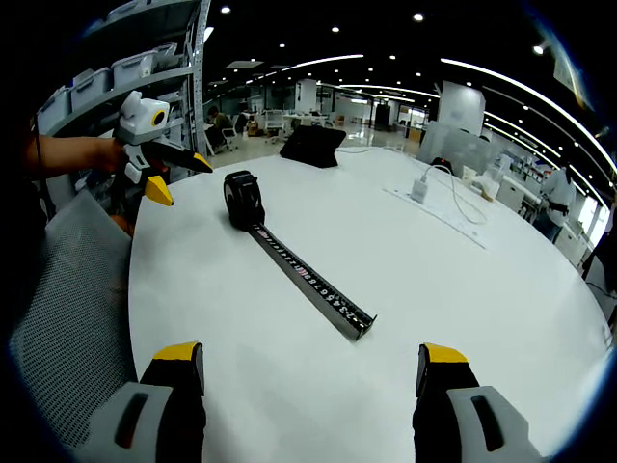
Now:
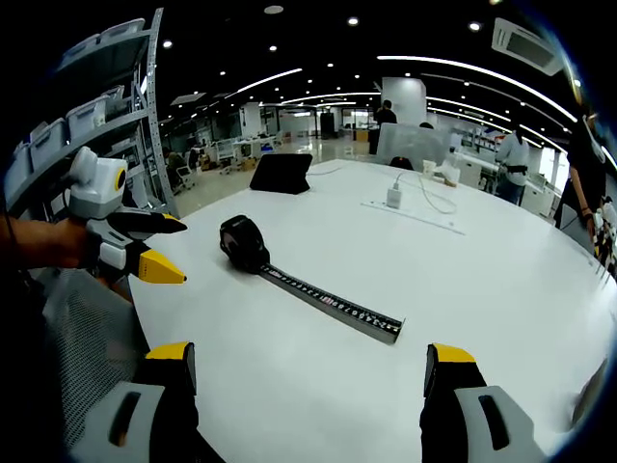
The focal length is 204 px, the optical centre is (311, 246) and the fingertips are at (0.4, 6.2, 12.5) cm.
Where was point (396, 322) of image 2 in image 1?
[366, 316]
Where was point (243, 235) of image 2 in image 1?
[239, 189]
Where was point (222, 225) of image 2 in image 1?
[226, 176]
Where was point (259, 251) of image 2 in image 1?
[254, 208]
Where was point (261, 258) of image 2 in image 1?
[255, 215]
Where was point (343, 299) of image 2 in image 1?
[318, 274]
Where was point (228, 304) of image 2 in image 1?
[211, 251]
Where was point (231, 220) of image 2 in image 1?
[235, 173]
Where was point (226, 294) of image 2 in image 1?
[212, 242]
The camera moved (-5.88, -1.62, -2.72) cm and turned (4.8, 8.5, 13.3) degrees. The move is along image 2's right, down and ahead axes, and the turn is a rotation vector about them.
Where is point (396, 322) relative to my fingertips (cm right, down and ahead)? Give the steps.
In image 1: (366, 316)
Lens distortion: too large to triangulate
Estimated depth ≈ 21.8 cm
Right of the camera ≈ 10.2 cm
Down from the camera ≈ 9.1 cm
Offset = (right, down, depth) − fingertips = (10.2, 9.1, 21.8) − (0.4, 6.2, 12.5) = (9.8, 2.9, 9.3) cm
If I closed now, would that point be between the fingertips? no
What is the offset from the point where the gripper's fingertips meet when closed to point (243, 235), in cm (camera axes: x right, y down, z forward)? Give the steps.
In image 1: (239, 189)
Lens distortion: too large to triangulate
Estimated depth ≈ 30.3 cm
Right of the camera ≈ -10.4 cm
Down from the camera ≈ -1.6 cm
Offset = (right, down, depth) − fingertips = (-10.4, -1.6, 30.3) − (0.4, 6.2, 12.5) = (-10.8, -7.8, 17.8) cm
If I closed now, would that point be between the fingertips? no
